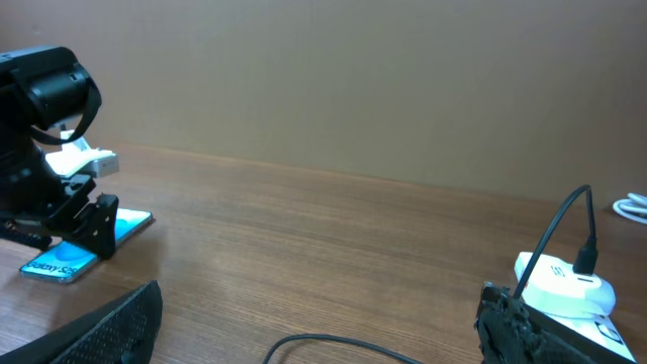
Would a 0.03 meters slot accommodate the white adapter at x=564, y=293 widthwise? No
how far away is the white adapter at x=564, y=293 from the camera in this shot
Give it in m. 0.29 meters
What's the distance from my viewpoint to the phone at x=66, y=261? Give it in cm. 37 centimeters
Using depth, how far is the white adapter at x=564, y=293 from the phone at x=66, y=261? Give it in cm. 51 centimeters
